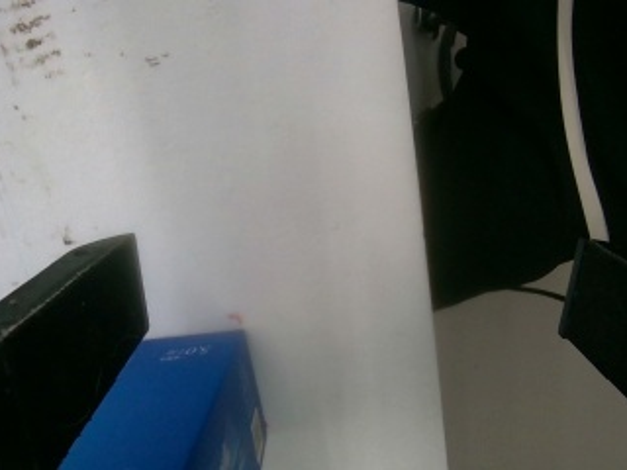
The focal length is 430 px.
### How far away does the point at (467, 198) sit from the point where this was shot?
The distance from the camera to the point at (467, 198) is 0.395 metres.

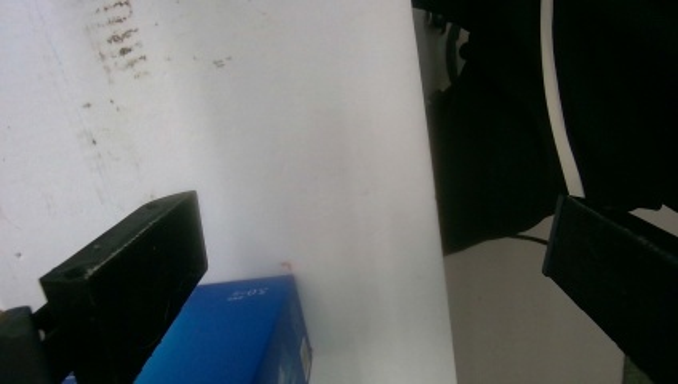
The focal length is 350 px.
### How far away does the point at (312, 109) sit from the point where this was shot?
The distance from the camera to the point at (312, 109) is 0.294 metres.

